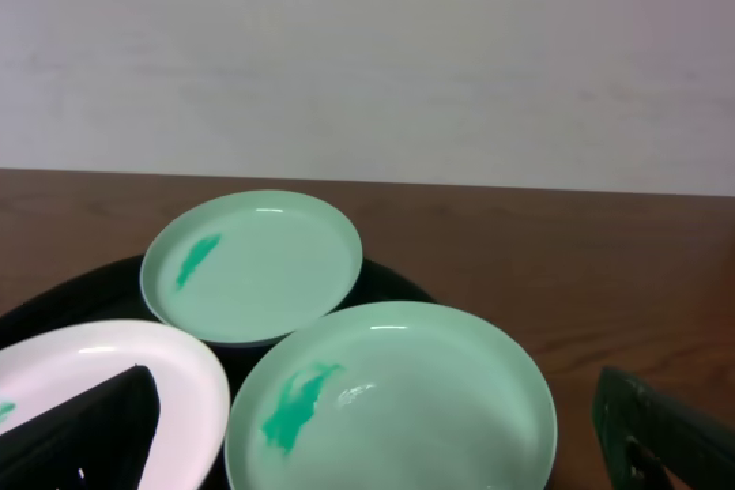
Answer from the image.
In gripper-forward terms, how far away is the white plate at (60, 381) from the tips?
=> Roughly 0.152 m.
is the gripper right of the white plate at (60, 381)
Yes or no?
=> Yes
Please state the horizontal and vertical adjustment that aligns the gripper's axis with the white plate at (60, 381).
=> 0.204 m to the left / 0.132 m down.
